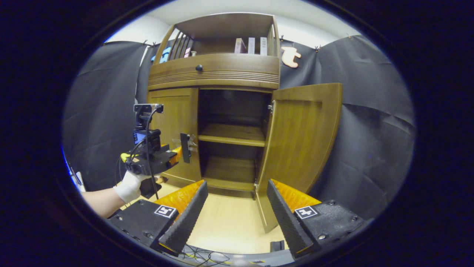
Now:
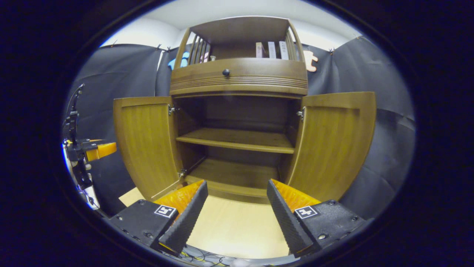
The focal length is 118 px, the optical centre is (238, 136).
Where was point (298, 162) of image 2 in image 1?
[268, 155]
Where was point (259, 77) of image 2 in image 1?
[231, 72]
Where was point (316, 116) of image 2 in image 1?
[283, 109]
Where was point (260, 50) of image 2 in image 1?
[239, 46]
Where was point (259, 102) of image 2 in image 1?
[235, 97]
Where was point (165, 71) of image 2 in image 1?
[147, 67]
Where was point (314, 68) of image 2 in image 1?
[296, 64]
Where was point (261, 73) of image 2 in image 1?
[233, 68]
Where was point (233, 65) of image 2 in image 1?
[207, 60]
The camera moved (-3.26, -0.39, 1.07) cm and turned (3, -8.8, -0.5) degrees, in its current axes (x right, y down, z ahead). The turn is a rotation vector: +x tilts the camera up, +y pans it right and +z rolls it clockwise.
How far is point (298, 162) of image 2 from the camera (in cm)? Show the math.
In image 1: (268, 155)
Lens distortion: too large to triangulate
Estimated depth ≈ 28.1 cm
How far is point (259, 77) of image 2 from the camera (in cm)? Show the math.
In image 1: (231, 72)
Lens distortion: too large to triangulate
Estimated depth ≈ 29.1 cm
